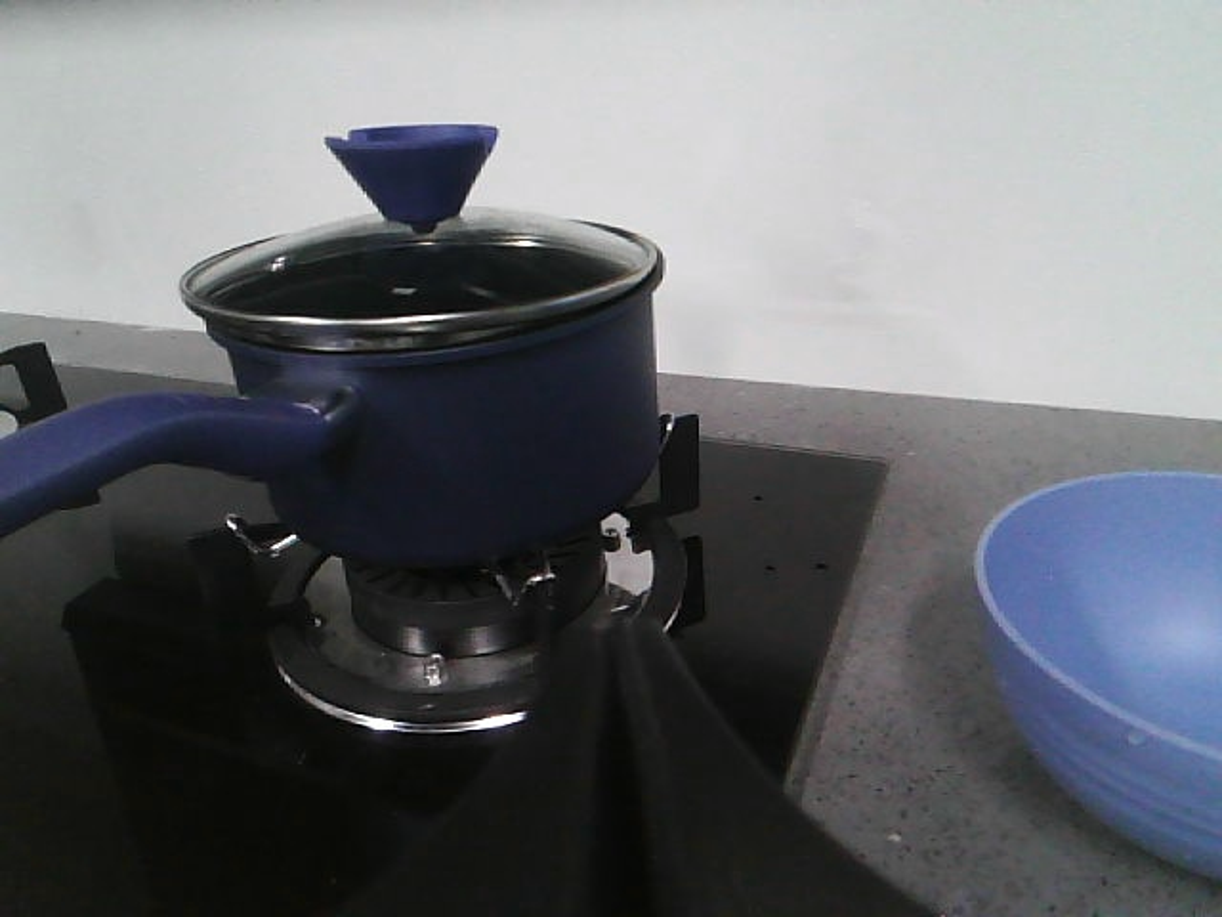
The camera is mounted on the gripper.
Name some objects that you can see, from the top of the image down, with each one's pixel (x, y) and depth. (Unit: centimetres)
- blue pot with lid: [426, 379], 28.8 cm
- blue bowl: [1102, 595], 32.8 cm
- black gas stove: [205, 709], 35.7 cm

